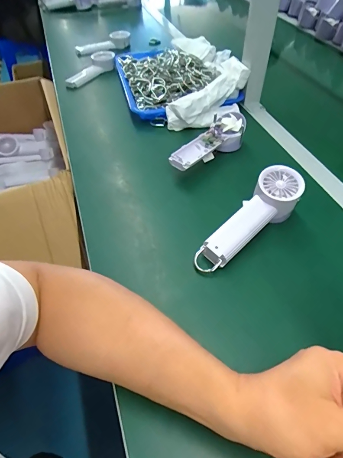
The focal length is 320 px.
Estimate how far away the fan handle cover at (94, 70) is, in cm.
81.8
